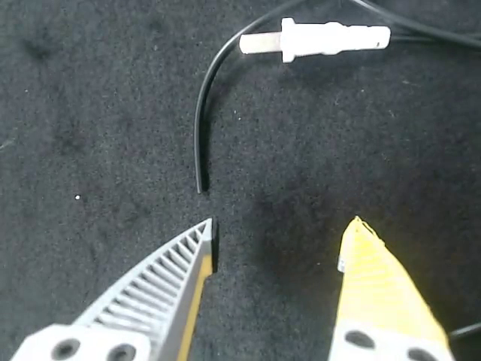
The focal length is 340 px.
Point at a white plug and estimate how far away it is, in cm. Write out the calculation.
Location: (331, 37)
Opposite edges: (240, 40), (388, 40)
Span in the image = 388 - 240 = 148 px
Real span ≈ 5.5 cm
Distance = focal length · real span / span in the image = 340 · 5.5 / 148 = 12.6 cm
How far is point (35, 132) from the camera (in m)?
0.181
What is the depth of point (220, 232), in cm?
14.6
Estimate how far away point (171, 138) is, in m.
0.157
